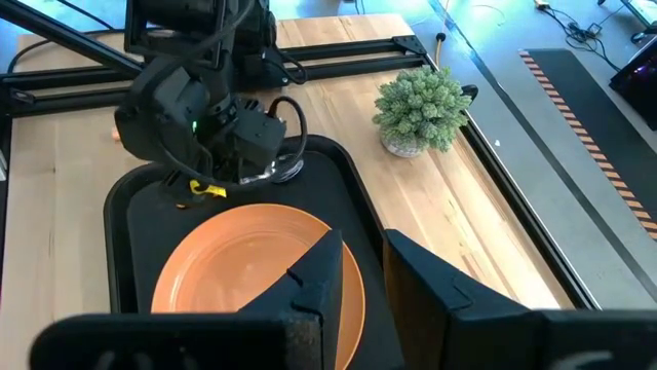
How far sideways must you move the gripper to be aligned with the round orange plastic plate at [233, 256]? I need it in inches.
I'd say 5.8 in left.
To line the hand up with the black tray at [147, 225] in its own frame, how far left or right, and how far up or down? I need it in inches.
It's 10.5 in left and 6.0 in down in the gripper's frame.
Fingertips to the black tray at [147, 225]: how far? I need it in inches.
approx 17.1 in
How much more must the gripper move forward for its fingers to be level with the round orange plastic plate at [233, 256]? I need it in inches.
11.3 in in the pointing direction.
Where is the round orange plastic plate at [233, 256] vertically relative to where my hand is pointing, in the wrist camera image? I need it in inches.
Move 7.4 in down.
